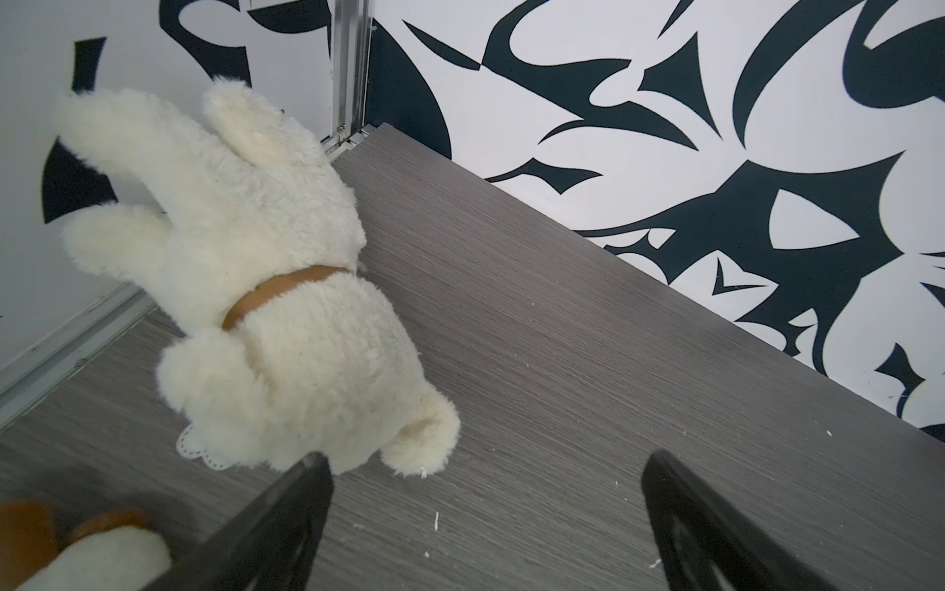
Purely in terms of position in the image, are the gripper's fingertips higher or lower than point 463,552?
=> Higher.
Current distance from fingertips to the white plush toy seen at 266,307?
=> Approximately 5.7 inches.
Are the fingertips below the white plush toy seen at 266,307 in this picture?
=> Yes.
